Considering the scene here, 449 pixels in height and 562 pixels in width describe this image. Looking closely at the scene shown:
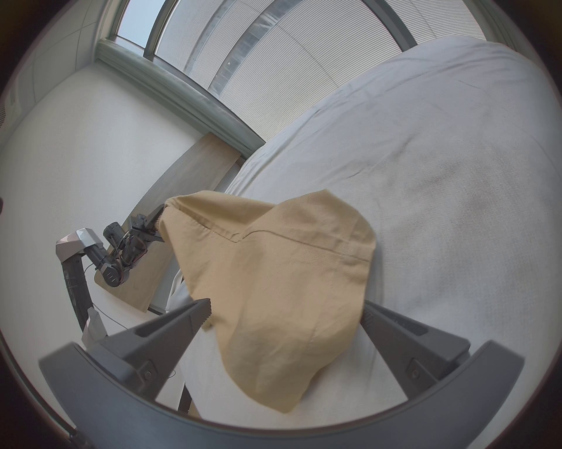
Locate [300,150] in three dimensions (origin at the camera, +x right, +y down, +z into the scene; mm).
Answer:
(63, -237, 451)

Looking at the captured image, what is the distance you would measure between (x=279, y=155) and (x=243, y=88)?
3.148ft

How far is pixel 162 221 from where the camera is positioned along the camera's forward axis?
9.96 inches

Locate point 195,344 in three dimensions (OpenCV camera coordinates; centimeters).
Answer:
(-20.1, 28.2, 27.2)

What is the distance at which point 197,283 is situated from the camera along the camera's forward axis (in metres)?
0.205

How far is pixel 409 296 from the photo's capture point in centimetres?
8.8

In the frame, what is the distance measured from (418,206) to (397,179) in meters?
0.048

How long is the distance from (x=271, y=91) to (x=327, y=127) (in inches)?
37.28

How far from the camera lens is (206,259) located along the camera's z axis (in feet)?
0.767

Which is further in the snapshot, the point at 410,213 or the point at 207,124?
the point at 207,124

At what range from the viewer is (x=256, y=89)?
95.1 centimetres

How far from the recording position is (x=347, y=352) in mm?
97

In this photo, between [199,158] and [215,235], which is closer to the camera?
[215,235]

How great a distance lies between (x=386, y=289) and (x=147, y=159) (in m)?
1.480

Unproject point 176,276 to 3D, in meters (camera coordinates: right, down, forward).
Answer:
(-0.587, 0.288, 0.731)

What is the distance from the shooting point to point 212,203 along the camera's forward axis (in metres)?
0.278

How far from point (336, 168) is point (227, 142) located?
4.515 feet

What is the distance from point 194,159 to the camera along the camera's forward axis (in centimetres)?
109.0

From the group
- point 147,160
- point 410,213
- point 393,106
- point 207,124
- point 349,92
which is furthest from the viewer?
point 207,124

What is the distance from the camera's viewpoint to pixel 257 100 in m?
1.025

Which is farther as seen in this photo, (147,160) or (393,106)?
(147,160)

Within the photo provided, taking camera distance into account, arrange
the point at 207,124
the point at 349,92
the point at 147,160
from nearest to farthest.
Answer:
the point at 349,92, the point at 147,160, the point at 207,124

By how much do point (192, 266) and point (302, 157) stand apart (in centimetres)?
37.2
